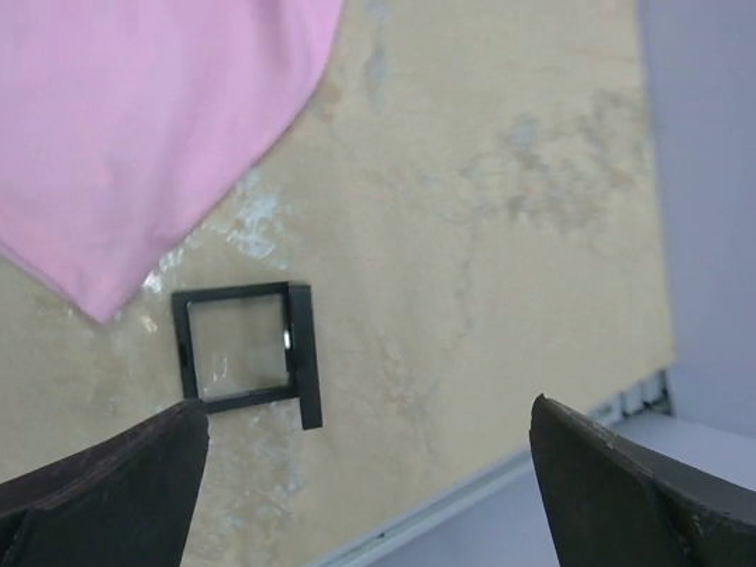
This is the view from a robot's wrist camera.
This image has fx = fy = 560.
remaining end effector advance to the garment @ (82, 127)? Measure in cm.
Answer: I'd say 17.1 cm.
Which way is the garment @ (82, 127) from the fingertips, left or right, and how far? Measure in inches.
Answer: It's 5.5 in left.
